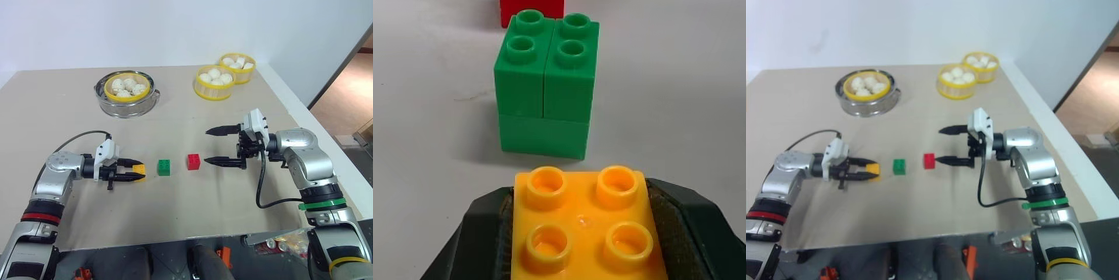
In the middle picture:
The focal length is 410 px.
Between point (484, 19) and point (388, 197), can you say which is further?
point (484, 19)

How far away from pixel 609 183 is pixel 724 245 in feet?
0.11

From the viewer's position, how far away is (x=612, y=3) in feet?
0.74

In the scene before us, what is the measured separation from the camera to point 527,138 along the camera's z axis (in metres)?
0.14

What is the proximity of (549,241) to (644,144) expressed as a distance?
84 millimetres

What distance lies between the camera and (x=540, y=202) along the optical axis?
88mm

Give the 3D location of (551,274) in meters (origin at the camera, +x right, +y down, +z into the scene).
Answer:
(-0.002, 0.026, 0.076)

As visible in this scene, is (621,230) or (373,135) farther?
(373,135)

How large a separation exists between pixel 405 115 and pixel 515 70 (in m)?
0.06

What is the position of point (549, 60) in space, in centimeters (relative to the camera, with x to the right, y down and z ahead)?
(-0.3, -2.5, 12.9)

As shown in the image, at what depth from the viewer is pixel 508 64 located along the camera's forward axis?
12.8 centimetres

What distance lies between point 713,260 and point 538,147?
91 millimetres

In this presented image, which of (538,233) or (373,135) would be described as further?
(373,135)

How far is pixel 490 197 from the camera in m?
0.09

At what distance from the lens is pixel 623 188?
0.10m

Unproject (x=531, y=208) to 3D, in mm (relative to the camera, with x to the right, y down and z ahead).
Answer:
(-6, 15, 90)

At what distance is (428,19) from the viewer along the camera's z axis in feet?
0.69

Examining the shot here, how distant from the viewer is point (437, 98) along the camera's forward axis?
0.17 metres

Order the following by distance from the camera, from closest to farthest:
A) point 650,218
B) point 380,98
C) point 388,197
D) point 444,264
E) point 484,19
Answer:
point 444,264 → point 650,218 → point 388,197 → point 380,98 → point 484,19

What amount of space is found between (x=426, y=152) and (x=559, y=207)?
76 mm

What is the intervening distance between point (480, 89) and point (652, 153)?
77 mm

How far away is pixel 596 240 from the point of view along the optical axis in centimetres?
8.3

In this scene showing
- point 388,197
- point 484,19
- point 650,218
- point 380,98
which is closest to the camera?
point 650,218
